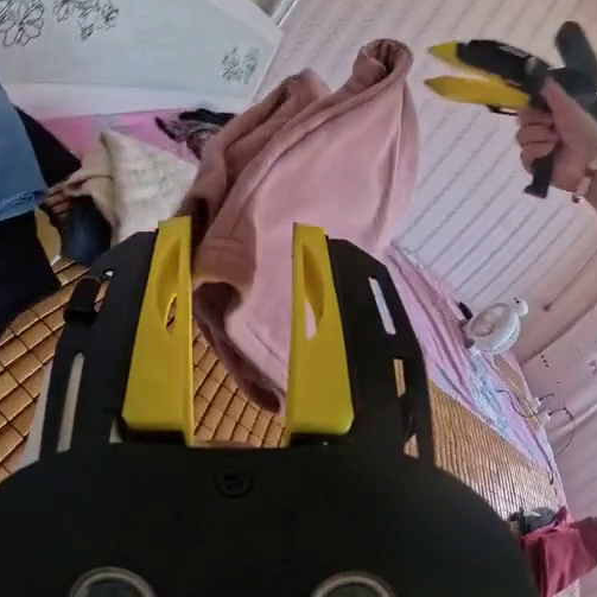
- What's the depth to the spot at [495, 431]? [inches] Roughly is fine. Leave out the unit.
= 55
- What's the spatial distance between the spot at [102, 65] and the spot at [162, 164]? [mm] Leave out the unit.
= 514
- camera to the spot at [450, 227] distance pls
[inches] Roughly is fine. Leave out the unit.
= 97
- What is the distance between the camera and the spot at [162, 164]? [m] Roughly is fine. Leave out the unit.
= 0.73
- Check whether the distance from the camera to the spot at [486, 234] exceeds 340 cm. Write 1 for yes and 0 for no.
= 0
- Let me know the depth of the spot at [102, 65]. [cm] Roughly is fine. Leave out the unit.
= 78
